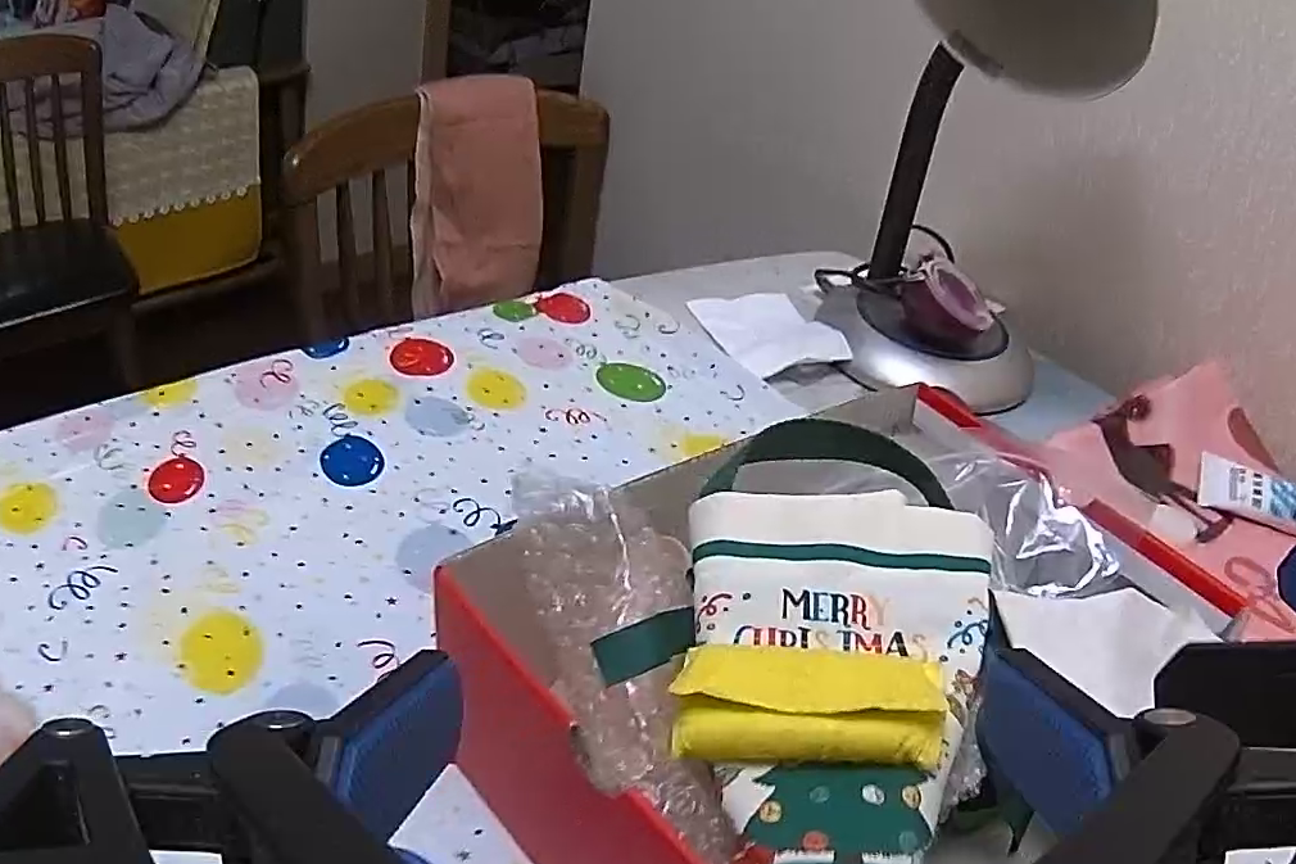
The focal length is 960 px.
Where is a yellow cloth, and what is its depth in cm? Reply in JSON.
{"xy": [744, 700], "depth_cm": 28.8}
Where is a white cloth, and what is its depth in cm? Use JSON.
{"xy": [758, 329], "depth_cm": 71.7}
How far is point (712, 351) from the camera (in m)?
0.677
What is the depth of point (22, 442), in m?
0.468
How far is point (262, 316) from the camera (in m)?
1.859
